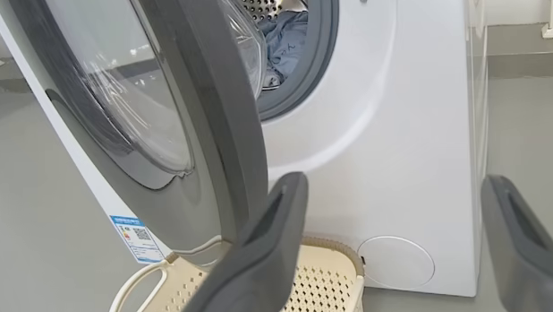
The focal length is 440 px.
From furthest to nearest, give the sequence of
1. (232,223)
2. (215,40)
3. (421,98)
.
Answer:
(421,98) > (232,223) > (215,40)

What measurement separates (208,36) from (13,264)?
0.874m

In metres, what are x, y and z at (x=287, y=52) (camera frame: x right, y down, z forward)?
(0.015, -0.138, 0.594)

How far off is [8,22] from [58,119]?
151mm

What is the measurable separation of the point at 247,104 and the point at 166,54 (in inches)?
1.91

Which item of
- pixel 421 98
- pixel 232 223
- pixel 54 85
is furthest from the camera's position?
pixel 54 85

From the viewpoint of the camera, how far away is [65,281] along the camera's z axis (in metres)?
0.863

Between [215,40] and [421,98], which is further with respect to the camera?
[421,98]

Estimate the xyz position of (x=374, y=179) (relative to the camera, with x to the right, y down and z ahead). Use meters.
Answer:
(0.112, 0.029, 0.500)

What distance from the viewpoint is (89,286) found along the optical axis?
83.1 cm

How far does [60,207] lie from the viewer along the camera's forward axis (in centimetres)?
107.5

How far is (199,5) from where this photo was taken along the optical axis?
8.90 inches

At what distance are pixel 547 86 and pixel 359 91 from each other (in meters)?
0.777

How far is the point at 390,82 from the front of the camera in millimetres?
422

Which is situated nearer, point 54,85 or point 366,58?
point 366,58

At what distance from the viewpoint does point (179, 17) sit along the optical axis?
0.222 m

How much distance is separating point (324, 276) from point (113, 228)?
1.709ft

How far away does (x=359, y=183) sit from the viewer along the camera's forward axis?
51.3 cm

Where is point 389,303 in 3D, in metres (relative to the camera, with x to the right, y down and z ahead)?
(0.154, 0.202, 0.602)

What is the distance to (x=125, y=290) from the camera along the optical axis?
583mm

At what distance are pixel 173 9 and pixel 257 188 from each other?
0.117 metres

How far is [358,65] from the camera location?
443 millimetres

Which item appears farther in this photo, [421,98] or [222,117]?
[421,98]
